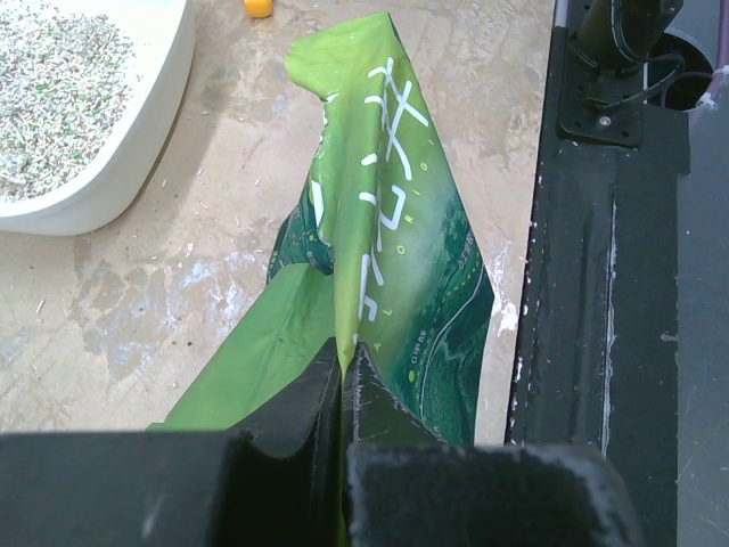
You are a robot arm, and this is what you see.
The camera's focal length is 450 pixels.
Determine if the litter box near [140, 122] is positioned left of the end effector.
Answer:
Yes
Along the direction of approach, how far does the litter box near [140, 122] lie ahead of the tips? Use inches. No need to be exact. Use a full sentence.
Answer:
In the gripper's forward direction, the gap from the tips to the litter box near [140, 122] measures 7 in.
